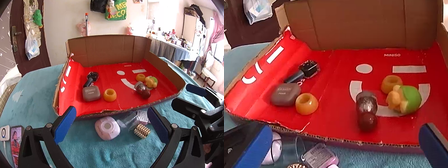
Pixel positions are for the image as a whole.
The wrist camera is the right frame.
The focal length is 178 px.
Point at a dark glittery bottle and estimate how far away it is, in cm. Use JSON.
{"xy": [367, 107], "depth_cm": 23.4}
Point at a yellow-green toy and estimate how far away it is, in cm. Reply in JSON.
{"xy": [404, 99], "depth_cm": 22.3}
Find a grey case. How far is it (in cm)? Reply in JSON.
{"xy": [285, 94], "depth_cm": 29.1}
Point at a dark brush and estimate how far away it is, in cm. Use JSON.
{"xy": [303, 72], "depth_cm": 34.8}
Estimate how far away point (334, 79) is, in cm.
33.3
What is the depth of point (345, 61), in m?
0.382
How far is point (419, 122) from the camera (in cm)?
22.2
